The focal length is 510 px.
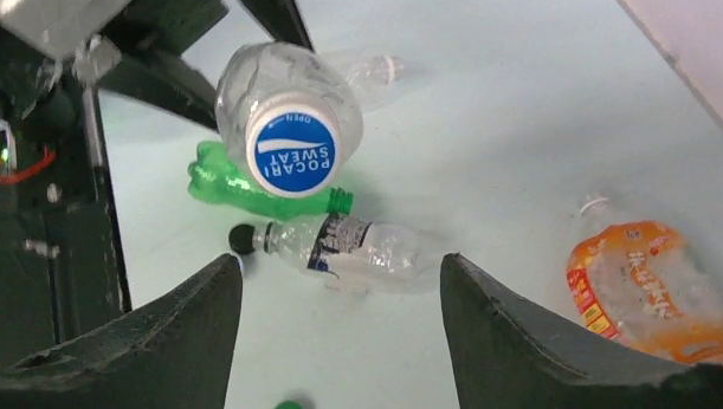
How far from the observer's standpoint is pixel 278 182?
15.4 centimetres

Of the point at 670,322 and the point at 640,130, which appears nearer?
the point at 670,322

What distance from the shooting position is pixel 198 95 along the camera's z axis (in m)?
0.250

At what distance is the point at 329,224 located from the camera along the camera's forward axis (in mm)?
461

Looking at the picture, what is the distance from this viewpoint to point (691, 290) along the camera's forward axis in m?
0.468

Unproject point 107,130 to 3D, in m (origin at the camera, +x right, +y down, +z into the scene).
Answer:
(-0.279, -0.081, 0.545)

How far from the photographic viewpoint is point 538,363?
0.240 ft

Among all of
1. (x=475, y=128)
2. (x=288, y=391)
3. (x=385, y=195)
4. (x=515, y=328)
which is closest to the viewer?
(x=515, y=328)

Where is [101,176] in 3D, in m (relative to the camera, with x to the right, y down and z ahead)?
(-0.270, -0.029, 0.515)

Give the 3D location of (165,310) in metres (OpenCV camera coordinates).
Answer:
(-0.039, 0.021, 0.099)

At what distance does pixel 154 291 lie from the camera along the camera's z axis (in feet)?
1.539

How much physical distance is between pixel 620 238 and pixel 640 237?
0.066 feet

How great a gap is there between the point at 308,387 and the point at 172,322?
0.379 meters

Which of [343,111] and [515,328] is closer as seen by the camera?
[515,328]

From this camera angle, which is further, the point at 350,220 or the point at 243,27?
the point at 243,27

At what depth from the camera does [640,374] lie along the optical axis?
6.3 cm

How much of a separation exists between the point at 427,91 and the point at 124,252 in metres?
0.383

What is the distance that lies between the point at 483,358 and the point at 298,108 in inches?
3.41

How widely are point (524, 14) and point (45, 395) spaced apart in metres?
0.750

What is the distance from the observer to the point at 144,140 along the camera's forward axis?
543mm

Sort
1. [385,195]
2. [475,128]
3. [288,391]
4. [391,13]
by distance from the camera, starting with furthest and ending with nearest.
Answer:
[391,13] > [475,128] > [385,195] > [288,391]

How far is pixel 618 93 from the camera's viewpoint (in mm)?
650

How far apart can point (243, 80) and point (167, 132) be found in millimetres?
399
